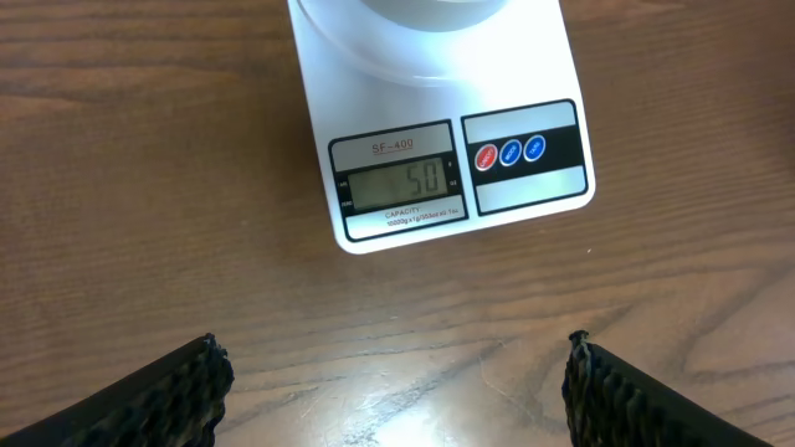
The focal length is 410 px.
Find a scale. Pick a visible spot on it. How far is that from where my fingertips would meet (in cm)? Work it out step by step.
Where the fingertips would meet: pixel (396, 367), depth ~ 9.5 cm
Scale: pixel (449, 112), depth ~ 21.8 cm
Ahead = object depth - fingertip depth = 21.8 - 9.5 = 12.3 cm
Right of the fingertips ~ 2.7 cm
Down from the fingertips ~ -9.4 cm
Total distance = sqrt(ahead**2 + right**2 + down**2) = sqrt(12.3**2 + 2.7**2 + (-9.4)**2) = 15.7 cm
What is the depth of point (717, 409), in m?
0.24
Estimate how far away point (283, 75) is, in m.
0.23
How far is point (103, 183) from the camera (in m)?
0.22
